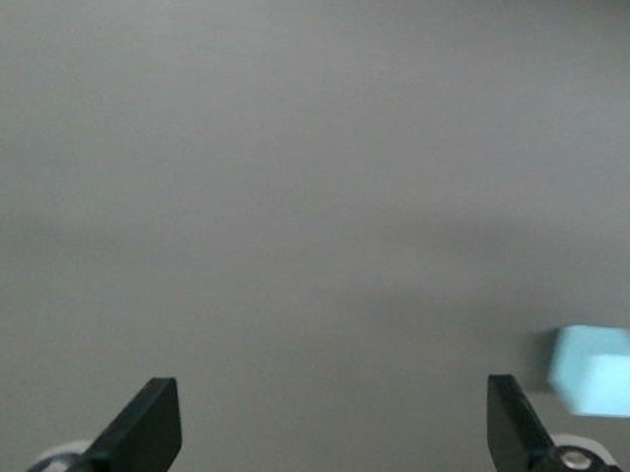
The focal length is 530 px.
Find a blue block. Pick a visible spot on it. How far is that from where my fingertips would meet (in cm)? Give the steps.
Where the fingertips would meet: at (335, 410), depth: about 16.4 cm
Blue block: at (602, 374), depth: about 48.6 cm
Ahead = object depth - fingertip depth = 48.6 - 16.4 = 32.2 cm
Right of the fingertips: about 22.6 cm
Down from the fingertips: about 8.9 cm
Total distance = sqrt(ahead^2 + right^2 + down^2) = sqrt(32.2^2 + 22.6^2 + 8.9^2) = 40.3 cm
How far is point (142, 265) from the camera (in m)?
0.502
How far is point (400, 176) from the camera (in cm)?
48.9
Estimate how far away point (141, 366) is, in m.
0.527
